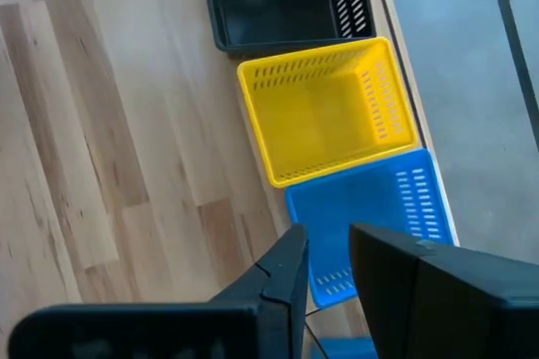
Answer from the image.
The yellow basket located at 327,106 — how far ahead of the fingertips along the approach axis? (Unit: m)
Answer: Approx. 0.282 m.
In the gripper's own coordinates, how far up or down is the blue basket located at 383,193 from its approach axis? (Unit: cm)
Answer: 9.2 cm down.
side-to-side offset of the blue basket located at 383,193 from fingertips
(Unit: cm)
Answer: 8.9 cm to the right.
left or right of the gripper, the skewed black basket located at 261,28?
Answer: Left.
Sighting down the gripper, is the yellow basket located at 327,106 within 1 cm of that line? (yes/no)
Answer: No.
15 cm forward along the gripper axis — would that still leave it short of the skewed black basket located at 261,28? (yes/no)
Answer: Yes.
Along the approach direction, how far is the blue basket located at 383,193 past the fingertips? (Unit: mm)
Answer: Approx. 254 mm.
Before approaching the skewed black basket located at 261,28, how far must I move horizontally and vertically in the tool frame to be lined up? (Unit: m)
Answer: 0.057 m to the left and 0.092 m up.
